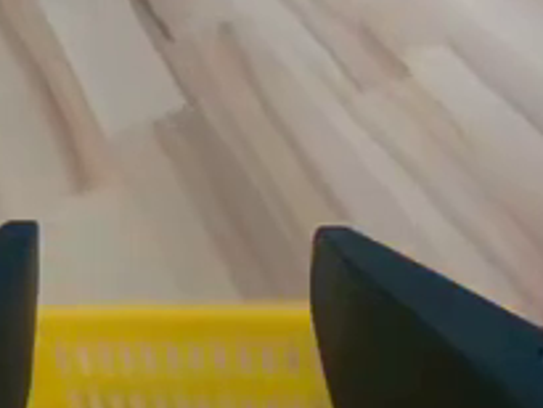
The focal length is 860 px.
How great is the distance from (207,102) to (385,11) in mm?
103

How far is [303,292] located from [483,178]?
3.47 inches

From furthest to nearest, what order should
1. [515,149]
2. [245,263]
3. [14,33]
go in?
[14,33] → [515,149] → [245,263]

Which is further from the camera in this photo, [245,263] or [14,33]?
[14,33]

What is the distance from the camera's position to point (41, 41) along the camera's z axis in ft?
1.419

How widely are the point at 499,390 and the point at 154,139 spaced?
0.322 meters

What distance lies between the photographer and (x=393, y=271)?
0.304ft

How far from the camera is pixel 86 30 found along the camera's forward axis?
43.5 centimetres

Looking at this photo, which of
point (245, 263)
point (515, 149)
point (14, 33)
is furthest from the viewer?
point (14, 33)

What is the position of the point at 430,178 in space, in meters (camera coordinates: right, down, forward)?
(0.061, -0.011, 0.359)

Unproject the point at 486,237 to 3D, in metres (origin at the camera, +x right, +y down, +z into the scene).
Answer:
(0.077, 0.011, 0.340)

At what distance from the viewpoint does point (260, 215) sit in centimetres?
35.1

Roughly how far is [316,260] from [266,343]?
0.514ft

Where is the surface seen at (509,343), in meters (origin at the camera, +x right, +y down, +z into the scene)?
(0.019, 0.011, 0.078)

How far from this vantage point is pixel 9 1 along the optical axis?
1.502ft

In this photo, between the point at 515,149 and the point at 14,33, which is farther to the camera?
the point at 14,33

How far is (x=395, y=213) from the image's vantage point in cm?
34.9

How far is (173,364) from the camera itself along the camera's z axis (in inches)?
10.56

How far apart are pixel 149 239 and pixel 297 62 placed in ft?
0.392

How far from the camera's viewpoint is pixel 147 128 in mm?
385

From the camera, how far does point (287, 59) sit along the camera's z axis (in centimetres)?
41.0
